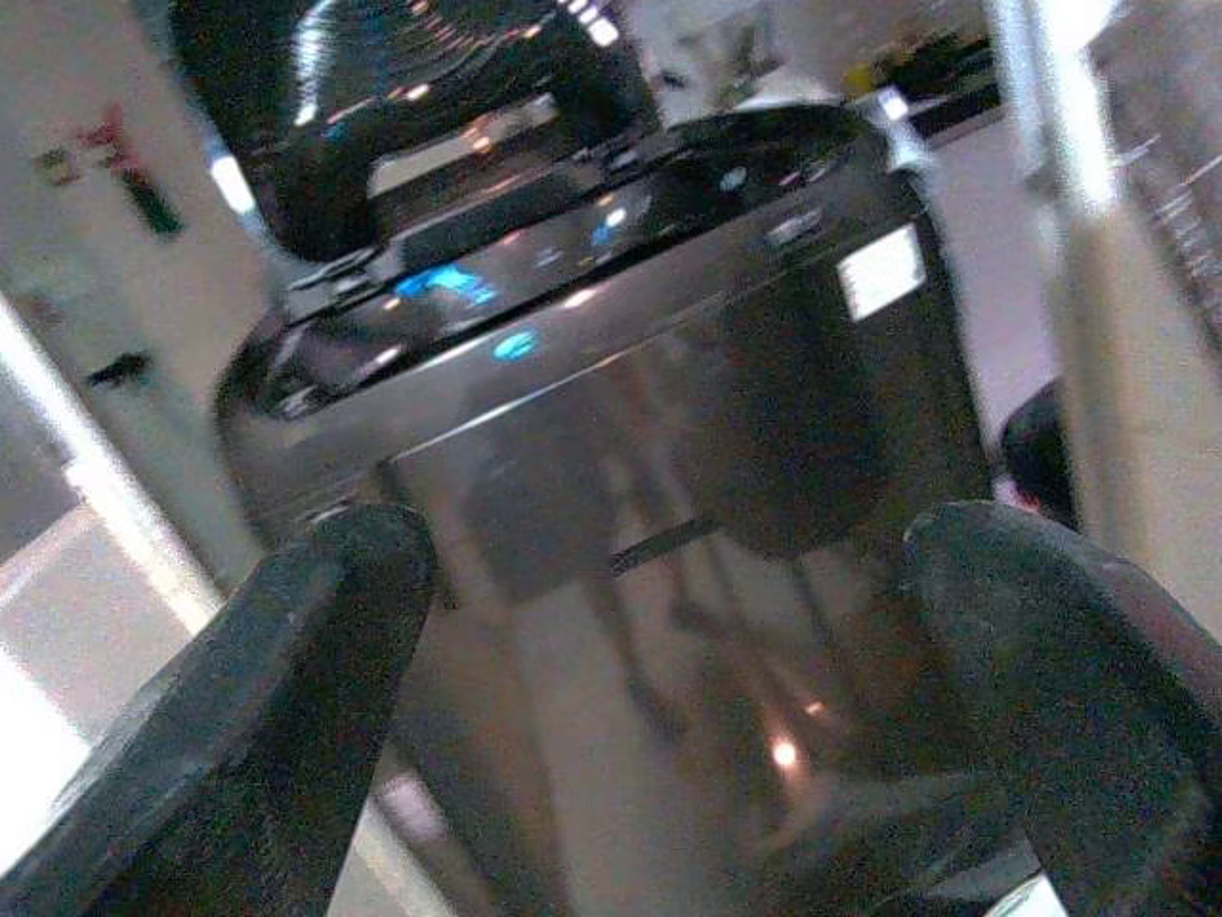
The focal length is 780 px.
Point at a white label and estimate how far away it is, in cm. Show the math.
Location: (881, 272)
Opposite edges: (869, 244), (897, 299)
Size in pixels = √((897 − 869)² + (299 − 244)²) = 62 px
Physical size ≈ 4.8 cm
Distance from the camera = focal length × physical size ÷ size in pixels = 780 × 4.8 ÷ 62 = 60.4 cm
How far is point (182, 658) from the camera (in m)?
0.07
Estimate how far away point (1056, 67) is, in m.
0.53
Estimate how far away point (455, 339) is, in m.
0.53
